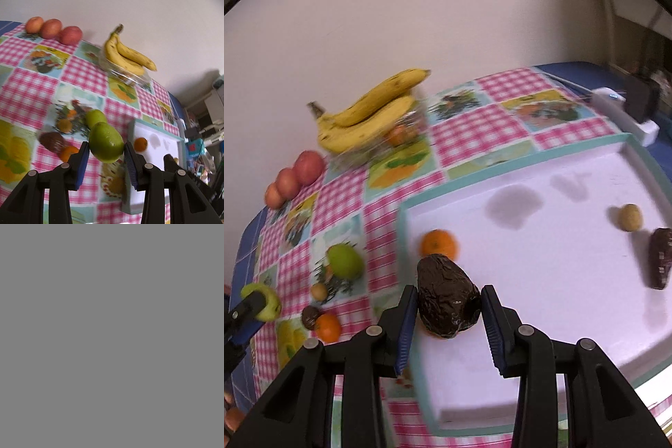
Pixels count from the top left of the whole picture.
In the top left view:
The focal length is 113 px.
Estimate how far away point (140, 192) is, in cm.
21.9
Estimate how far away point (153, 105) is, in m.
0.400
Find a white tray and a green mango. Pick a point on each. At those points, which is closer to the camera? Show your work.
White tray: pixel (156, 138), depth ≈ 32.7 cm
Green mango: pixel (105, 142), depth ≈ 10.4 cm
Comparison: 10.4 < 32.7
Closer: green mango
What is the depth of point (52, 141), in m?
0.161
